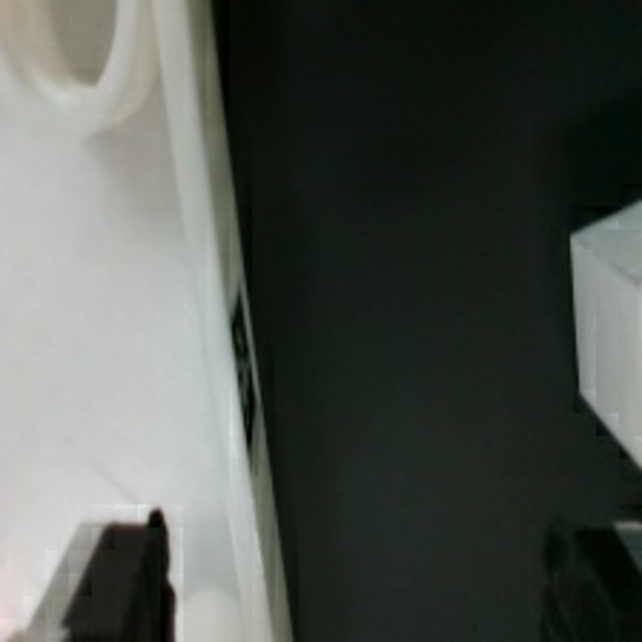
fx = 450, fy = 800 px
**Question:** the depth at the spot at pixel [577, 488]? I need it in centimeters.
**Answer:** About 15.1 centimeters

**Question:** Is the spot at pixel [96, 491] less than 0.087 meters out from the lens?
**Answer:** Nope

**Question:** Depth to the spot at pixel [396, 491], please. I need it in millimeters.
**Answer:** About 146 millimeters

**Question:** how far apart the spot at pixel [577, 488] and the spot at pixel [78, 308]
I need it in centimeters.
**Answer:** About 15.8 centimeters

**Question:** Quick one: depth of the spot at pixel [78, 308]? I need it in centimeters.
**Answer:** About 12.7 centimeters

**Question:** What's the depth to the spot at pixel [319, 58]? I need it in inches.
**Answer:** About 4.8 inches

